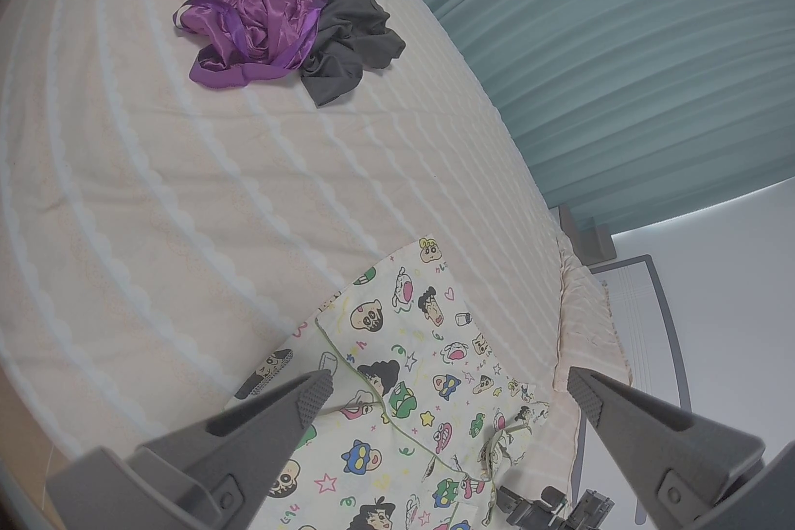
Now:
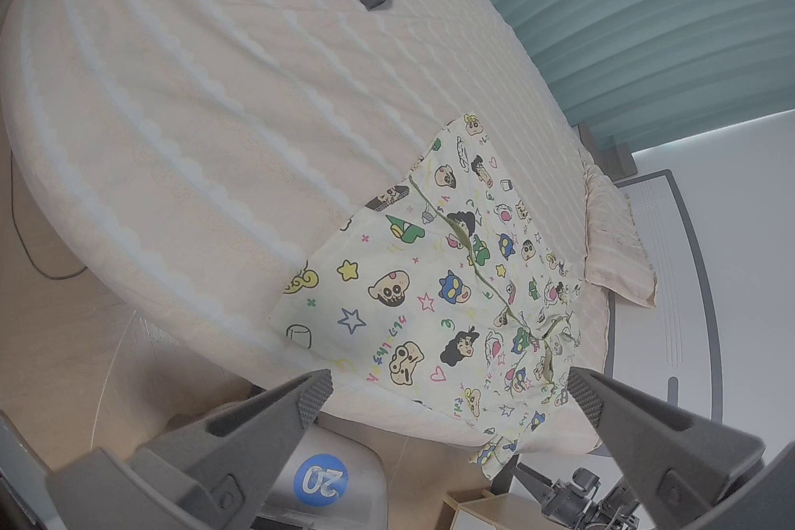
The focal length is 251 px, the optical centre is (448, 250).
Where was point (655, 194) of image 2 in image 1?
[634, 281]
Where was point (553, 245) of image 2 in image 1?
[517, 369]
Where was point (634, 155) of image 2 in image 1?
[613, 238]
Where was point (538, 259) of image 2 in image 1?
[491, 392]
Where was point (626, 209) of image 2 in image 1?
[603, 299]
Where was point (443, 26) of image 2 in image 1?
[414, 120]
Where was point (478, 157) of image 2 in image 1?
[430, 289]
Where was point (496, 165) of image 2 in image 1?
[454, 296]
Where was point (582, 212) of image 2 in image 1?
[556, 312]
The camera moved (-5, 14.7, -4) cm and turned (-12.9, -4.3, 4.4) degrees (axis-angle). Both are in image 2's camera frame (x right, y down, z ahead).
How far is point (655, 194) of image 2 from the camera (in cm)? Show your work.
Match in image 1: (634, 281)
Lens distortion: too large to triangulate
Depth: about 113.0 cm
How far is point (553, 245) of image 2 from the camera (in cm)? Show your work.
Match in image 1: (517, 369)
Lens distortion: too large to triangulate
Depth: about 61.7 cm
